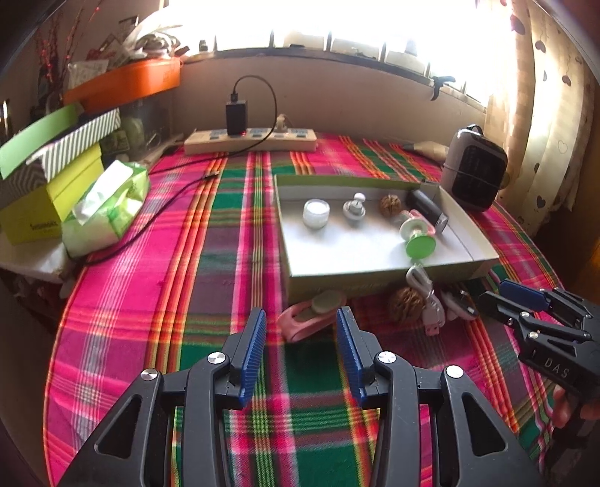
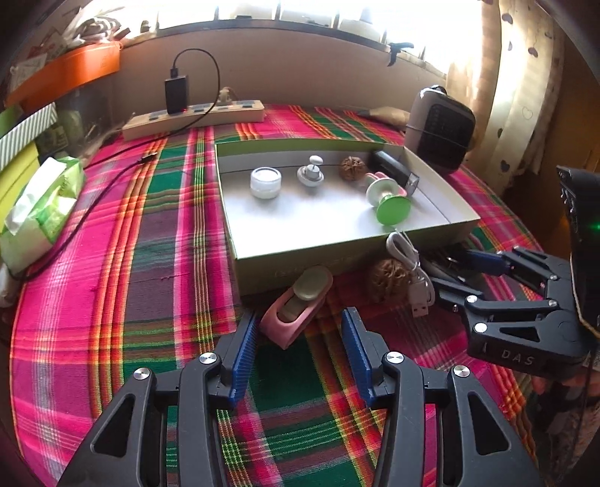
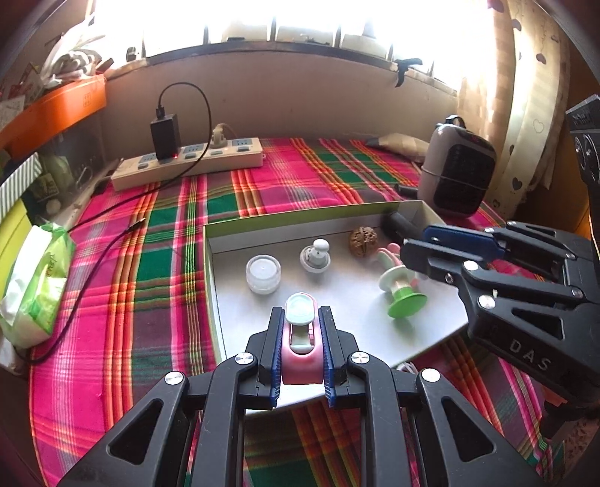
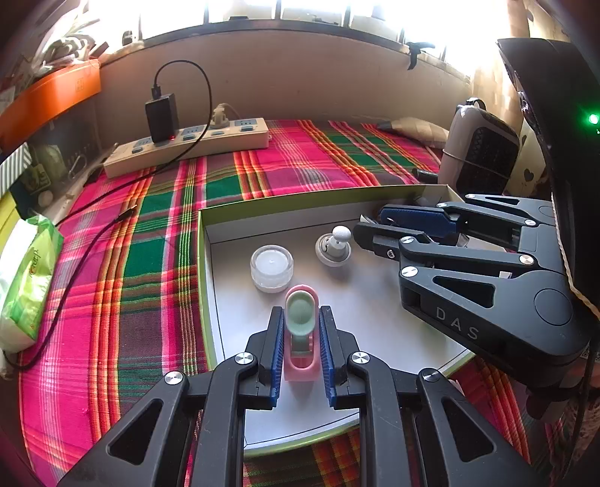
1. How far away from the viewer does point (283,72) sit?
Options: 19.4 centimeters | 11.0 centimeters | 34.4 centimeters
34.4 centimeters
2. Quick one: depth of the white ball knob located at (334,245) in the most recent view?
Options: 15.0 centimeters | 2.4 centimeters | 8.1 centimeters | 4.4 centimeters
15.0 centimeters
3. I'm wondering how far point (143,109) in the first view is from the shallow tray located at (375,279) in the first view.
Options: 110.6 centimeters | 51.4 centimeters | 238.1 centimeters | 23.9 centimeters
51.4 centimeters
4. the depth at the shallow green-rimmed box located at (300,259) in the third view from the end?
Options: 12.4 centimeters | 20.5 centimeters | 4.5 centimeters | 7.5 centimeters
12.4 centimeters
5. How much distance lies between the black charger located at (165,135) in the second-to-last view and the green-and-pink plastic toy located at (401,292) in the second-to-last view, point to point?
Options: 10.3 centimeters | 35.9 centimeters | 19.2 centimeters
35.9 centimeters
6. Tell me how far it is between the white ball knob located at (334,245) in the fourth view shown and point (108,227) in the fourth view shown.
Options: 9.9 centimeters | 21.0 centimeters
21.0 centimeters
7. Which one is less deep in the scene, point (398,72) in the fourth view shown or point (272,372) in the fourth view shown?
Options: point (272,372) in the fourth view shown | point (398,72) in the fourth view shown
point (272,372) in the fourth view shown
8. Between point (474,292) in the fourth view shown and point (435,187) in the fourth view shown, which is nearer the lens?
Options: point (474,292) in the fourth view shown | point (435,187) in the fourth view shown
point (474,292) in the fourth view shown
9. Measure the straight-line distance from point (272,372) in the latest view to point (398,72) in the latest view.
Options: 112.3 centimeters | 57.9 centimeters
57.9 centimeters
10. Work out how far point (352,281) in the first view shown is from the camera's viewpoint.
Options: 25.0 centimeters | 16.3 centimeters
16.3 centimeters
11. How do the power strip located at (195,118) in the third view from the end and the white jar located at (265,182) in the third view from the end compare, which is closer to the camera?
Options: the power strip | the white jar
the white jar
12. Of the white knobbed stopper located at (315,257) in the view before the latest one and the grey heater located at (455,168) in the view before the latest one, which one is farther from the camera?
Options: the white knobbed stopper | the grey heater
the grey heater
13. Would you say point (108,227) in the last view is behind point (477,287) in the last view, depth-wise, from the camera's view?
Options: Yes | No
Yes
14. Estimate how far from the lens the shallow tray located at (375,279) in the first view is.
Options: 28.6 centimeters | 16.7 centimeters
16.7 centimeters
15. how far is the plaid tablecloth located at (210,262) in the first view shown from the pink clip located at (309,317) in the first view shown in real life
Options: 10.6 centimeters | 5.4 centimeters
10.6 centimeters
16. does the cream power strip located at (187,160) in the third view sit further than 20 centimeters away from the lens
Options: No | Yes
Yes
